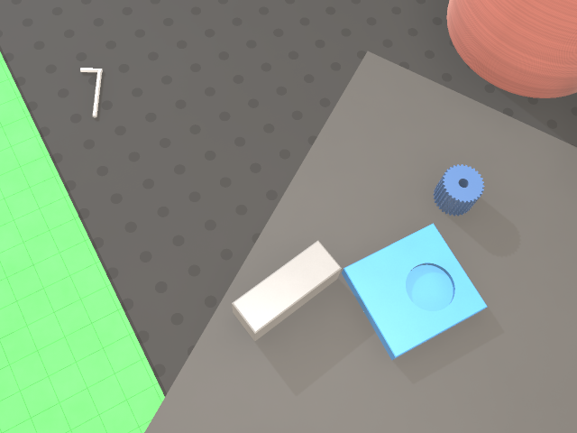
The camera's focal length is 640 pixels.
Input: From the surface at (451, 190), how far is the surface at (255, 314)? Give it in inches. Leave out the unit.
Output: 5.8
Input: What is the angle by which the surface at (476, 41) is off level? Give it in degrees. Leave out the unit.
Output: 84
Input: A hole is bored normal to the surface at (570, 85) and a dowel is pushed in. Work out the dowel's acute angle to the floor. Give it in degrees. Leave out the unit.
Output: 7
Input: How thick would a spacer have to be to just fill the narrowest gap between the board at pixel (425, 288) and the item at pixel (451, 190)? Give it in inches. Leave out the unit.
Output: 0.6
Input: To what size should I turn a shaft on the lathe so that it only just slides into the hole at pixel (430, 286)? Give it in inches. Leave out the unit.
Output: 1.2
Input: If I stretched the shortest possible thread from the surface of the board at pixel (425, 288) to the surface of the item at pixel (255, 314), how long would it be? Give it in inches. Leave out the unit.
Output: 0.2
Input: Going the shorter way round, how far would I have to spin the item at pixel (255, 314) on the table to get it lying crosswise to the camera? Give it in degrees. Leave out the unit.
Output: 38
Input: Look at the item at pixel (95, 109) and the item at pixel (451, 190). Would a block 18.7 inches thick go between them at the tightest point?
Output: No
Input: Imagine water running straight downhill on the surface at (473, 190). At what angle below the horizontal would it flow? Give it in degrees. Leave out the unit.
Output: 0
